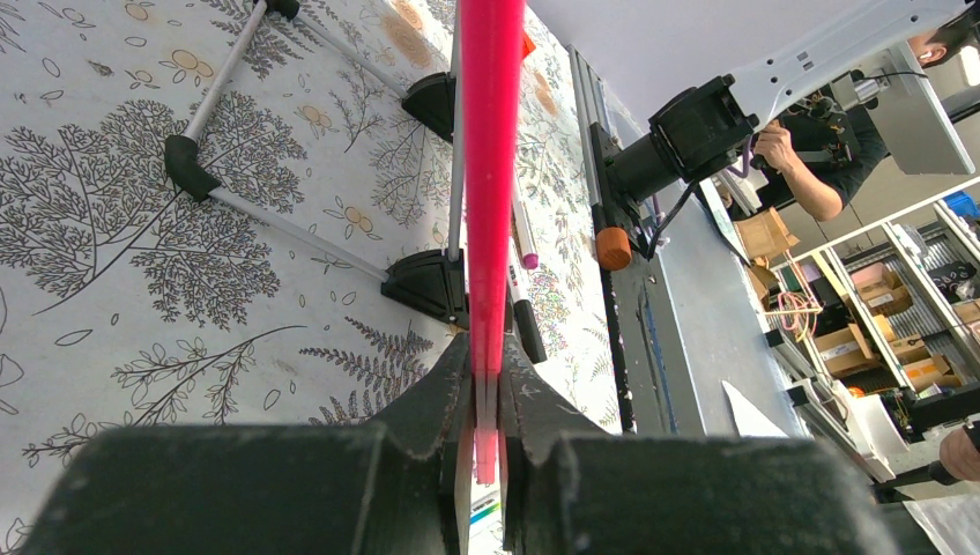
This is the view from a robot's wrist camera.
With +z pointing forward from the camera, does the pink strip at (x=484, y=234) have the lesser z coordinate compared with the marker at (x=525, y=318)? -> yes
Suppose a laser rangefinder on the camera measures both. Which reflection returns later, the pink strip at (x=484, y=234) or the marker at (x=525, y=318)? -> the marker
